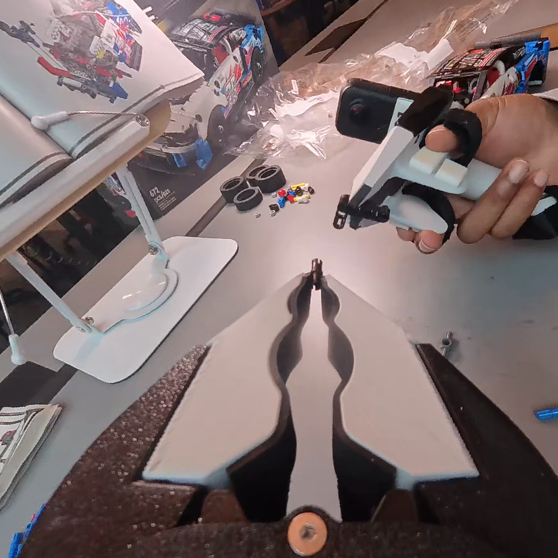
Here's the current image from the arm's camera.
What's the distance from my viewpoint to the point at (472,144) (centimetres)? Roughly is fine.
21 centimetres
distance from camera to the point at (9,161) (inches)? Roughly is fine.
12 inches
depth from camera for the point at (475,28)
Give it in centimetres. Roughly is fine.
51 centimetres
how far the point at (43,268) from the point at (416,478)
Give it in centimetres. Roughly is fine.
283 centimetres
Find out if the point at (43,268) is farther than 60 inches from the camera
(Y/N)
Y
